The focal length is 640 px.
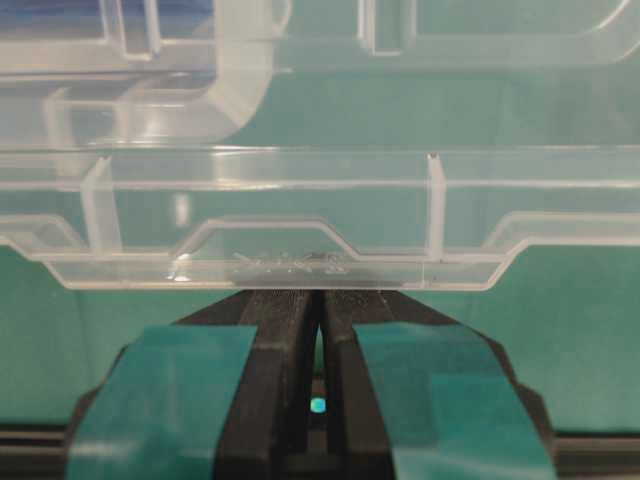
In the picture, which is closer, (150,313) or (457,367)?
(457,367)

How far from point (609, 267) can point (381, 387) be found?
34.4 cm

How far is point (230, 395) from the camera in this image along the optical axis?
7.5 cm

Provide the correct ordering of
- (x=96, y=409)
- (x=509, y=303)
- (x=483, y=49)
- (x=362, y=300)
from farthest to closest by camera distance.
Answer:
(x=509, y=303), (x=483, y=49), (x=362, y=300), (x=96, y=409)

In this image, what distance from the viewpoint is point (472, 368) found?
0.080m

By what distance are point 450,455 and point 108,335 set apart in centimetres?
36.4

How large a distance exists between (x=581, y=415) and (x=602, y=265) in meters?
0.112

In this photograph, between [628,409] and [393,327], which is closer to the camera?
[393,327]

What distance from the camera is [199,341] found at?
86 mm

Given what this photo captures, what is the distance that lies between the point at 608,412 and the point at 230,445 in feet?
1.379

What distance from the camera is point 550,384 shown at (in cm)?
41.1

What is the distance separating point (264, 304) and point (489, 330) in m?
0.317

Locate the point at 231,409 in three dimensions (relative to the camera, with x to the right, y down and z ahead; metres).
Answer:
(-0.009, 0.020, 0.073)

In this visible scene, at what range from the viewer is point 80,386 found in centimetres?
41.5

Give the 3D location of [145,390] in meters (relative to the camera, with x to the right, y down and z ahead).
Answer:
(-0.019, 0.018, 0.075)

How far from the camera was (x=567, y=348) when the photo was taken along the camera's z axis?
401mm

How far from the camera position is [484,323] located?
392 millimetres

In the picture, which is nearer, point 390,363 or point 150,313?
point 390,363

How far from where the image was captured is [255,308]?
0.336 ft

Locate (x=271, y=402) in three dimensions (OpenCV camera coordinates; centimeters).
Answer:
(-0.4, 1.9, 7.4)

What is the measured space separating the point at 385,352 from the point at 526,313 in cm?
33.1

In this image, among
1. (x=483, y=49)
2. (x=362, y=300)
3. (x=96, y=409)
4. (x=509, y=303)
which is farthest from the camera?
(x=509, y=303)

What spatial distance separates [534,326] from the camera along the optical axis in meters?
0.394
